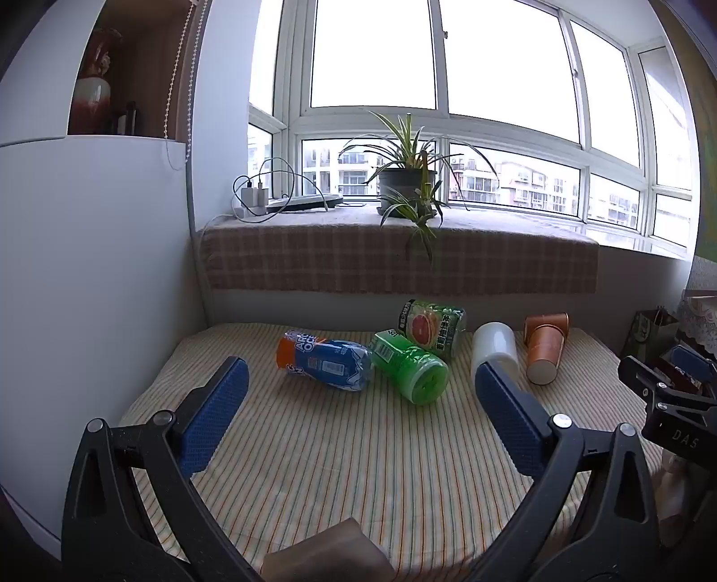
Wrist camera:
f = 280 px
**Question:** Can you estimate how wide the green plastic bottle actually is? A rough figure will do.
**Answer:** 0.06 m

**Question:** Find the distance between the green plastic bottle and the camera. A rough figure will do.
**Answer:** 0.31 m

